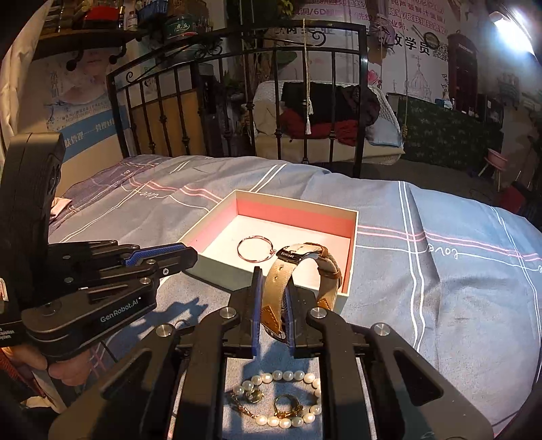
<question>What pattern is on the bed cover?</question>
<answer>stripes</answer>
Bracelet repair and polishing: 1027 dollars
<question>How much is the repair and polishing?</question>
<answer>1027 dollars</answer>
<question>Between the grey-blue striped bedspread at (440, 288) and the spot at (435, 196), what's closest to the camera?</question>
<answer>grey-blue striped bedspread at (440, 288)</answer>
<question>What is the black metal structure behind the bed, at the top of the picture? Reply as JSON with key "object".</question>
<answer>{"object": "railing"}</answer>
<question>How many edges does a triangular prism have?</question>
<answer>A triangular prism has nine edges.</answer>
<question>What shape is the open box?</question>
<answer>rectangular</answer>
